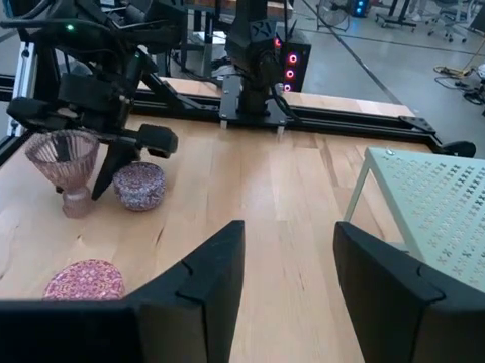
[request] In the direction the gripper is pointing, how far off is the ribbed mauve holder at (65, 160)?
[reply] approximately 10.4 in
[request] Where's the ribbed mauve holder at (65, 160) relative to the claw, left or right?
[reply] left
